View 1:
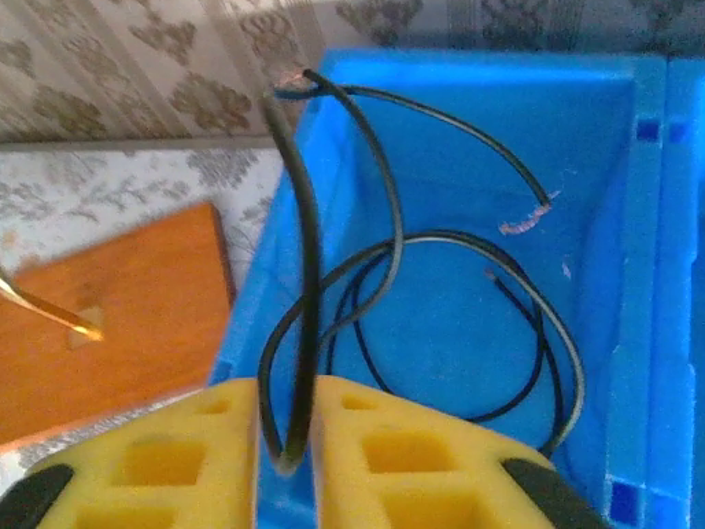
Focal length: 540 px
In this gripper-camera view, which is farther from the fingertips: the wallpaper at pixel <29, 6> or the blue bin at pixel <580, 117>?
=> wallpaper
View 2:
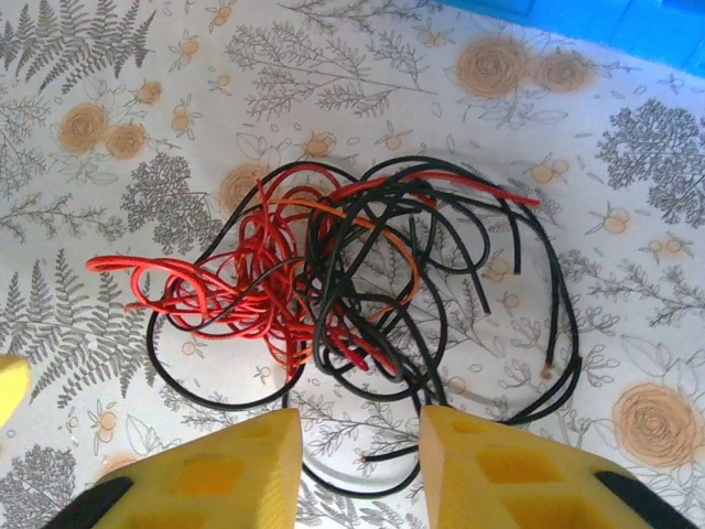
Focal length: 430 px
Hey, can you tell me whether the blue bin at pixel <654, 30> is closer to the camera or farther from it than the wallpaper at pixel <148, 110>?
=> closer
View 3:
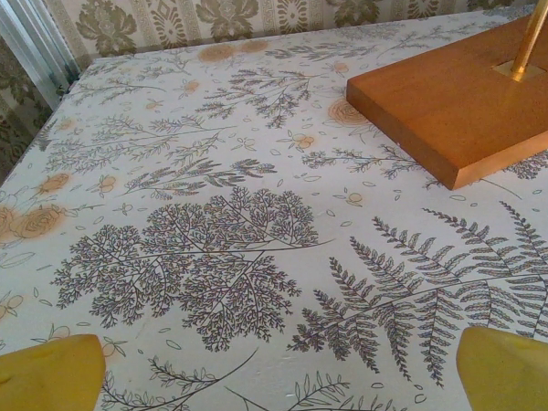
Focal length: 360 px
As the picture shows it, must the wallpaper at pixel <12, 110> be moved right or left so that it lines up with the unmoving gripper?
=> right
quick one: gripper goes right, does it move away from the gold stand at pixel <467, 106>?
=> no
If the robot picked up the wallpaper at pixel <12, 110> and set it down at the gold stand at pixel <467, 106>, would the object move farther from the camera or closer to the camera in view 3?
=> closer
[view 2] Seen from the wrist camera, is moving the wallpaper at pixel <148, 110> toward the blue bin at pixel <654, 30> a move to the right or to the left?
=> right
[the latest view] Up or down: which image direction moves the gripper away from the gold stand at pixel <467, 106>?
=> down
